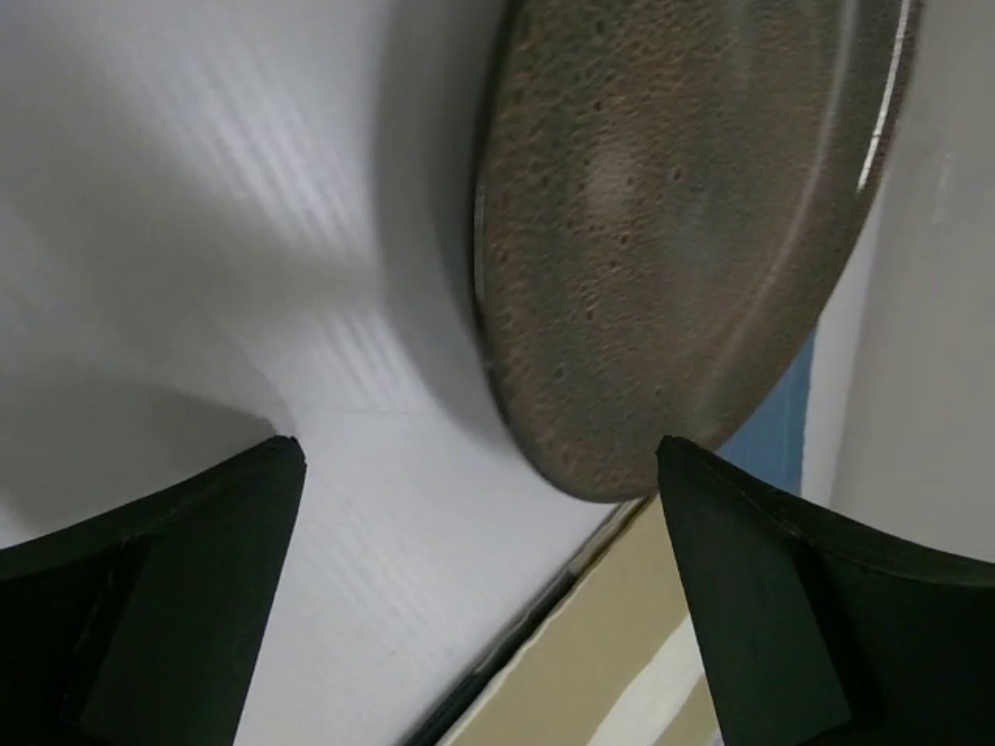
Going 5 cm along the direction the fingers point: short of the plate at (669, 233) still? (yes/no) Yes
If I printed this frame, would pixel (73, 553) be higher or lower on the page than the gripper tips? Lower
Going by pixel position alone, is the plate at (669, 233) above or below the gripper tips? Above
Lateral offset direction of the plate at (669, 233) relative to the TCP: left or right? right
